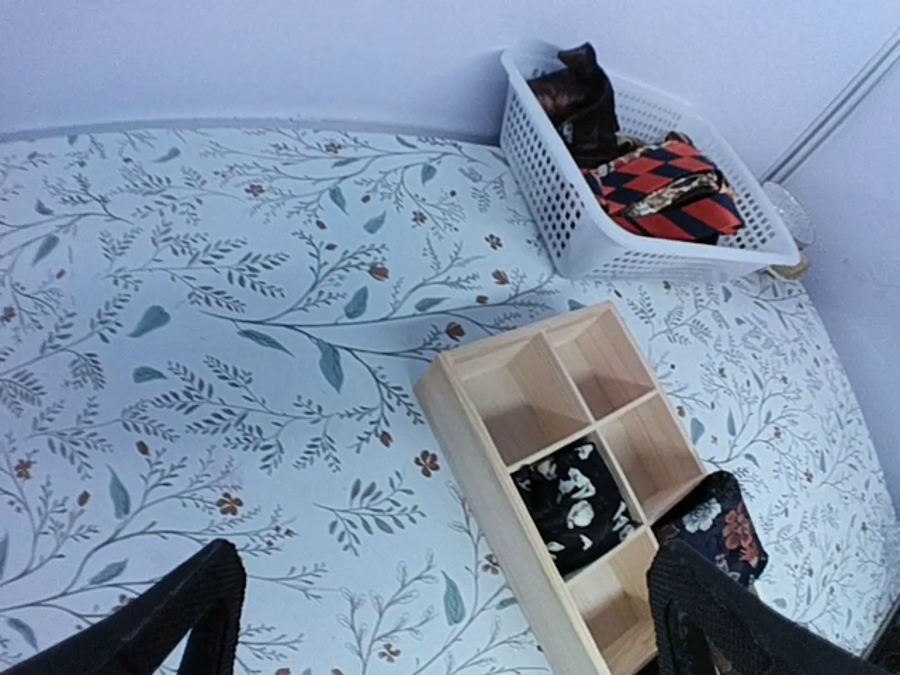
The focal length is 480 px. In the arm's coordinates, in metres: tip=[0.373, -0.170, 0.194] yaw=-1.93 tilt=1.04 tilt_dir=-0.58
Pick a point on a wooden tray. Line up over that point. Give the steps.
Wooden tray: at (511, 397)
Where the gripper would land: (331, 583)
Error right in the picture ≈ 0.119 m
Error up in the picture ≈ 0.135 m
Picture right, in the arm's axes = (cos(yaw), sin(yaw)) = (cos(-1.93), sin(-1.93)) = (-0.352, -0.936)
Picture up, in the arm's axes = (-sin(yaw), cos(yaw)) = (0.936, -0.352)
Move = error right · picture right + error up · picture up = 0.119 · (-0.352, -0.936) + 0.135 · (0.936, -0.352) = (0.084, -0.159) m
Goal = tip + move = (0.373, -0.170) + (0.084, -0.159) = (0.457, -0.329) m
Distance to move = √(0.084² + (-0.159)²) = 0.180 m
Already lined up (within 0.02 m)? 0.180 ≥ 0.02, so no
